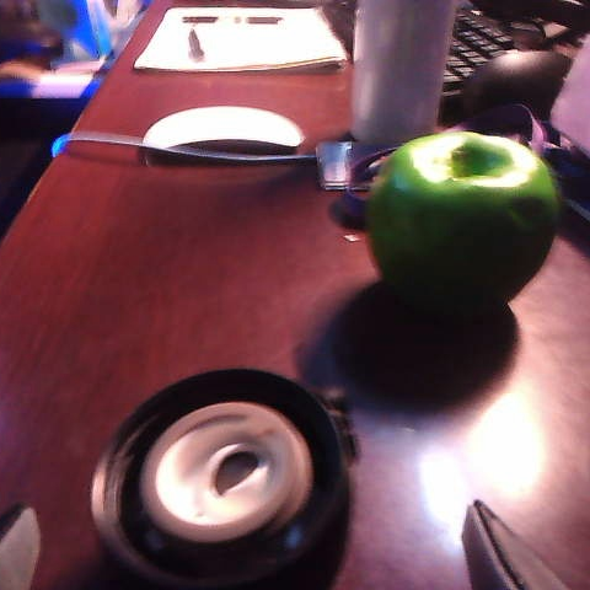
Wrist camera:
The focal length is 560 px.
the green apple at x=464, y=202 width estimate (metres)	0.074
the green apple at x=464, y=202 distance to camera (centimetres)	20.9
